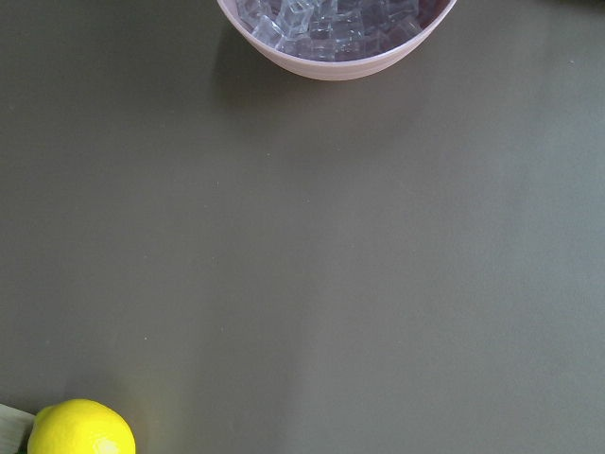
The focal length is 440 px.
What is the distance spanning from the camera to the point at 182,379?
39.1cm

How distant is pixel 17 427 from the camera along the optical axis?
0.392 metres

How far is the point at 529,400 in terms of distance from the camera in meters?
0.366

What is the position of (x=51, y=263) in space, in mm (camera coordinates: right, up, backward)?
(-237, -36, -411)

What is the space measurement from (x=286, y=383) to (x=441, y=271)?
0.167 metres

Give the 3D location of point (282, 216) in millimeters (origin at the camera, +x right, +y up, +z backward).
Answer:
(-20, 9, -398)

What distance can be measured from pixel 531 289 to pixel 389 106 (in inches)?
8.01

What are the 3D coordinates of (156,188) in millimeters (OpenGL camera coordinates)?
(-138, 35, -410)

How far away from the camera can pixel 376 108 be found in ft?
1.318

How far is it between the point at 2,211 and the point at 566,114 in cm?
53.2

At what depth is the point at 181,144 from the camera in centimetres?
41.3

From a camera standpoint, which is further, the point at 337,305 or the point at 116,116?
the point at 116,116

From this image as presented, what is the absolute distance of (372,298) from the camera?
1.262 ft

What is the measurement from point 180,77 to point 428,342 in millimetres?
335

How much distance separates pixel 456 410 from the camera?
36.9 centimetres

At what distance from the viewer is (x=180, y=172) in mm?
410

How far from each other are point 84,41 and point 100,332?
284 mm

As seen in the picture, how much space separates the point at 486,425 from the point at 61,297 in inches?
15.51

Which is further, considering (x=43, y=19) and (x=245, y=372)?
(x=43, y=19)

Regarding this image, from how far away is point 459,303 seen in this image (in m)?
0.378

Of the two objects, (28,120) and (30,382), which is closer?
(30,382)
